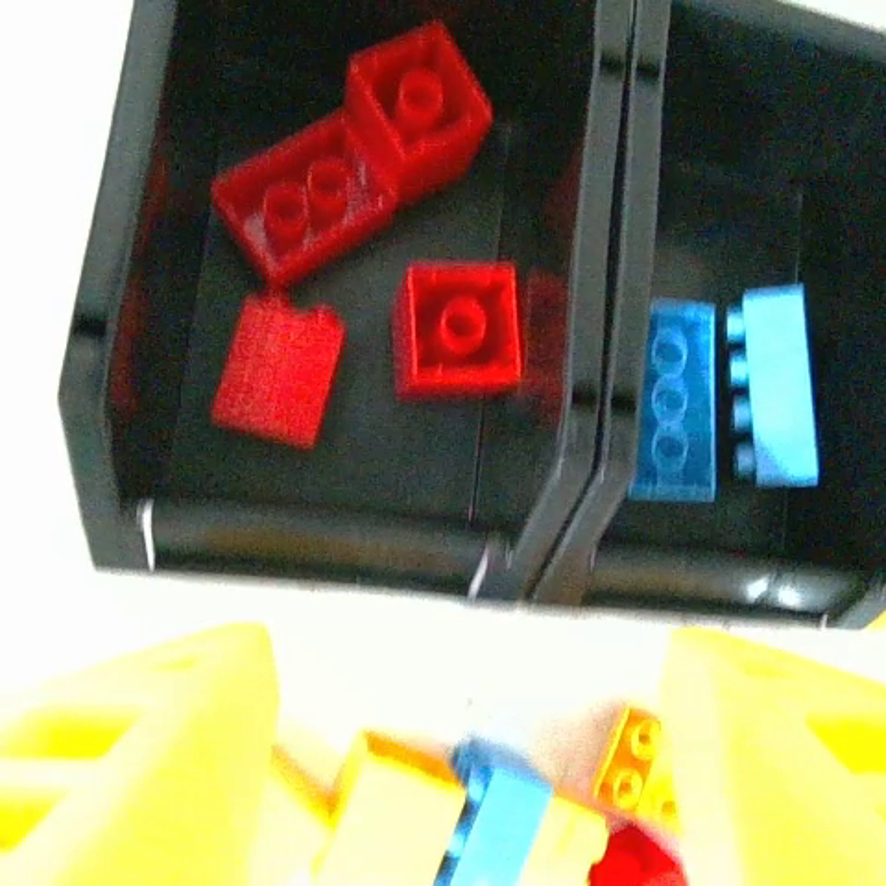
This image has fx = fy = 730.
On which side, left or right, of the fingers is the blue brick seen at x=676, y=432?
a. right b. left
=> a. right
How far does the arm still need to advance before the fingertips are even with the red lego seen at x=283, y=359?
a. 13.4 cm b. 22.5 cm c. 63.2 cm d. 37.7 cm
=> a. 13.4 cm
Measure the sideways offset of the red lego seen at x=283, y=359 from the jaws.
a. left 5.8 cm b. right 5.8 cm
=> a. left 5.8 cm
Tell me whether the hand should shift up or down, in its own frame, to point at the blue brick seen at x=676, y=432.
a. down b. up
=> a. down
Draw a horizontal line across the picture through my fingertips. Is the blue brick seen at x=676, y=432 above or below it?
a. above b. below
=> a. above
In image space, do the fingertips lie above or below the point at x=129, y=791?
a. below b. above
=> b. above
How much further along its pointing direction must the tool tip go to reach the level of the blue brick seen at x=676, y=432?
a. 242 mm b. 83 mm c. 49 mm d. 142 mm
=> d. 142 mm
